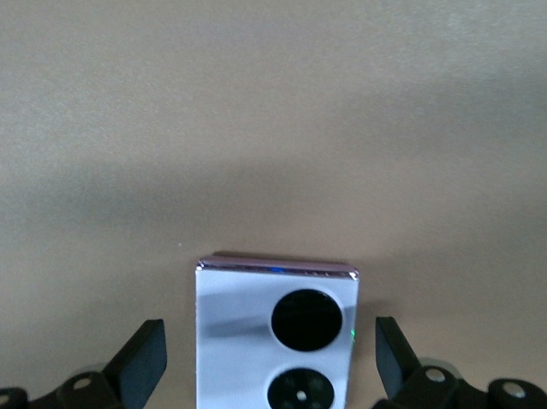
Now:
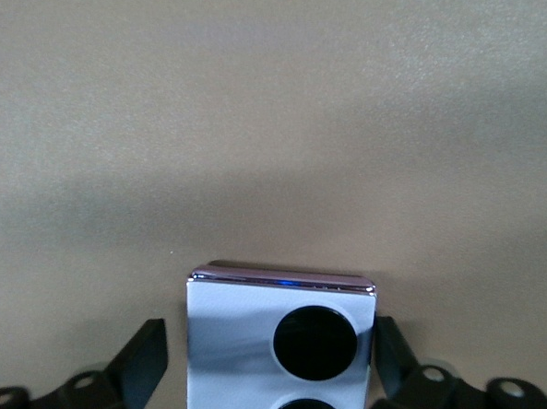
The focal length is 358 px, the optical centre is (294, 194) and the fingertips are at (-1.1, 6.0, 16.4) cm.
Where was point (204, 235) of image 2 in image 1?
[208, 228]
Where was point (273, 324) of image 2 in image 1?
[271, 305]
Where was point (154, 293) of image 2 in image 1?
[163, 280]
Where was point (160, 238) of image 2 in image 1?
[169, 231]
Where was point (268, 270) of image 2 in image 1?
[266, 259]
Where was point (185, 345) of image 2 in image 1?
[193, 326]
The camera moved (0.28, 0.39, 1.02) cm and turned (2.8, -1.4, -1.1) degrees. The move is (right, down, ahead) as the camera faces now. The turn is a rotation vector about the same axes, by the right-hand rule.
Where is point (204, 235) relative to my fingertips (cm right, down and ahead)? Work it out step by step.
Match in image 1: (208, 228)
Lens distortion: small
With the camera's turn undone = (208, 228) rotated by (-2.8, 1.4, 1.1) degrees = (216, 244)
Disparity in x = 216 − 204 = 12 px
Pixels from centre = 216 − 294 = -78 px
Depth = (focal length × move right − pixels from centre × move ahead) ÷ disparity = (358 × 0.28 − (-78) × 1.02) ÷ 12 = (100.24 − (-79.56)) ÷ 12 = 179.8 ÷ 12 = 15.0 cm
Right of the camera = (x − centre x) × depth ÷ focal length = (204 − 294) × 15.0 ÷ 358 = -3.8 cm
Down from the camera = (y − centre y) × depth ÷ focal length = (235 − 194) × 15.0 ÷ 358 = 1.7 cm
From the fingertips = (right, down, depth) − fingertips = (-3.8, 1.7, 15.0) − (-1.1, 6.0, 16.4) = (-2.7, -4.3, -1.4) cm
Between the fingers? no
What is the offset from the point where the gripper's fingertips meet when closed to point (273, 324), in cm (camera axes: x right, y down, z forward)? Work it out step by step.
Match in image 1: (271, 305)
Lens distortion: small
With the camera's turn undone = (271, 305) rotated by (-2.8, 1.4, 1.1) degrees = (277, 324)
Disparity in x = 277 − 273 = 4 px, too small to triangulate
Depth by eye ≈ 13.4 cm
Right of the camera = (x − centre x) × depth ÷ focal length = (273 − 294) × 13.4 ÷ 358 = -0.8 cm
Down from the camera = (y − centre y) × depth ÷ focal length = (324 − 194) × 13.4 ÷ 358 = 4.9 cm
From the fingertips = (right, down, depth) − fingertips = (-0.8, 4.9, 13.4) − (-1.1, 6.0, 16.4) = (0.3, -1.1, -3.0) cm
Between the fingers? maybe
